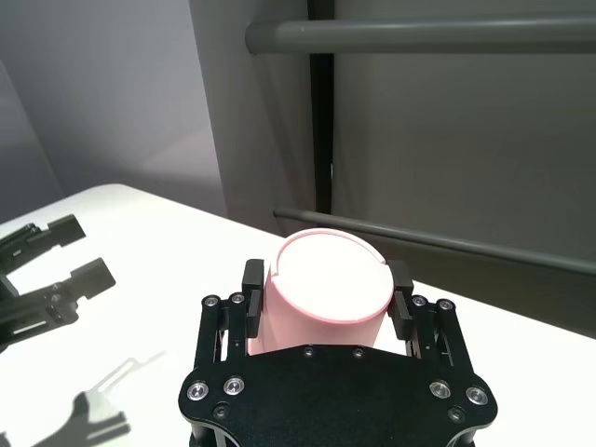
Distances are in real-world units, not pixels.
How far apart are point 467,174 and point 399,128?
6.76 inches

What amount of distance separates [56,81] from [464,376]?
2.673 feet

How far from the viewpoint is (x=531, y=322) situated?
14.18 inches

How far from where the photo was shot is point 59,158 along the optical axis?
80.8 cm

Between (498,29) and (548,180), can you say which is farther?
(548,180)

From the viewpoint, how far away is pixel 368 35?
1.726 ft

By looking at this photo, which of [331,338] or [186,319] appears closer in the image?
[331,338]

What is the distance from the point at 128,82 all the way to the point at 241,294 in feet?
1.84

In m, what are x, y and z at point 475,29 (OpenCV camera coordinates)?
(0.226, -0.255, 0.468)

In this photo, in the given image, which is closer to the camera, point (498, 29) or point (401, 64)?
point (498, 29)

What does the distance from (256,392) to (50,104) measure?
83.6 centimetres

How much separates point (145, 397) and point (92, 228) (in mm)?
329

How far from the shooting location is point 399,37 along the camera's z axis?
20.12 inches

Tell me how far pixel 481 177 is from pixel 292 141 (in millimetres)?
404

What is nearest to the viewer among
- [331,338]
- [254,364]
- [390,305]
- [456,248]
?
[254,364]

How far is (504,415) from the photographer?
0.927 ft

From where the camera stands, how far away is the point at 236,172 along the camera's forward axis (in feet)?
2.08

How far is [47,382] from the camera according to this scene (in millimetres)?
324

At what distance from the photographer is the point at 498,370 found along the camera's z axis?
1.039 feet

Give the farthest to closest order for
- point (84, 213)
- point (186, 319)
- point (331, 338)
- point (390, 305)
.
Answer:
point (84, 213), point (186, 319), point (390, 305), point (331, 338)

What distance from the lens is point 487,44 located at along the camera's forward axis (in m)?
0.47

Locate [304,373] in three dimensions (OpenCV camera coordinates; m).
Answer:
(0.001, 0.043, 0.107)

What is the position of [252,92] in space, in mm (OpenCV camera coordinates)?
(-82, -234, 634)
